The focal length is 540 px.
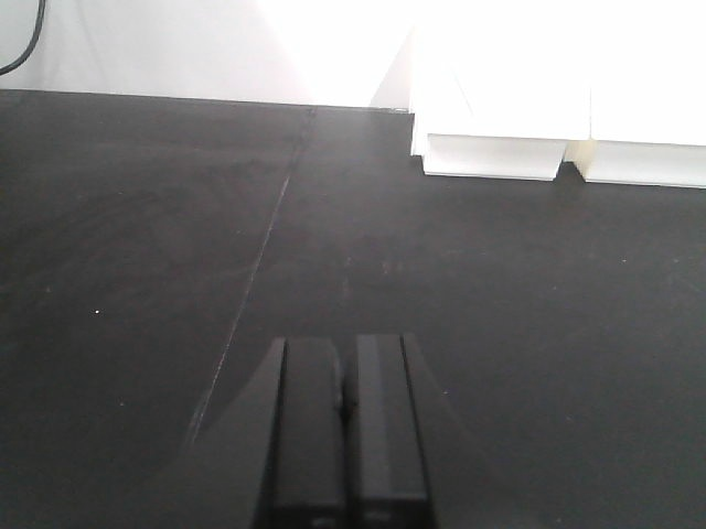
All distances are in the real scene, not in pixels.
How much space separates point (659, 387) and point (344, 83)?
528mm

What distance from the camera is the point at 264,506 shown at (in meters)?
0.068

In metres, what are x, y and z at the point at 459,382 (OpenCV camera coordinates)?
(0.068, 0.083, 0.317)

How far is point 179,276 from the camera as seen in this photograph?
400 millimetres

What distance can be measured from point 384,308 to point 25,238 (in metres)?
0.291

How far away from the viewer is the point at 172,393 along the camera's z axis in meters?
0.308

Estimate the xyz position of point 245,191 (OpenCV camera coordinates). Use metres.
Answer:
(-0.090, -0.046, 0.514)

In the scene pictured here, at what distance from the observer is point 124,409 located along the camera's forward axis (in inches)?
11.76

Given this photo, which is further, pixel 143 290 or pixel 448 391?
pixel 143 290

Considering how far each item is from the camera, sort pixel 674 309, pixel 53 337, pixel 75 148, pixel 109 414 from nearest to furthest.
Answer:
pixel 109 414 → pixel 53 337 → pixel 674 309 → pixel 75 148

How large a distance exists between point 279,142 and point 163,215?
0.609 ft

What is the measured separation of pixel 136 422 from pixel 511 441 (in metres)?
0.197

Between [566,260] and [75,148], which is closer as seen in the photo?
[566,260]

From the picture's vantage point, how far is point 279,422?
8.7 centimetres

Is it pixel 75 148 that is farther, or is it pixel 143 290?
pixel 75 148

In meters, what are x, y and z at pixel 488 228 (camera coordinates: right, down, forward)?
(0.124, -0.009, 0.463)

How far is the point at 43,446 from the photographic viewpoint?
10.93 inches

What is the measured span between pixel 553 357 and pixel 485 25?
466 millimetres

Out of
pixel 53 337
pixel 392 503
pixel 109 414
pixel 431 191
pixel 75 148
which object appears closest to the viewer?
pixel 392 503

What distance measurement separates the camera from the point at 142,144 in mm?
600

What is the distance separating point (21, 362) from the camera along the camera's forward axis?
32.6cm

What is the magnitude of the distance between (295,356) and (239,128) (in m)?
0.574

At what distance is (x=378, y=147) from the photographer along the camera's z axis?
60.7cm
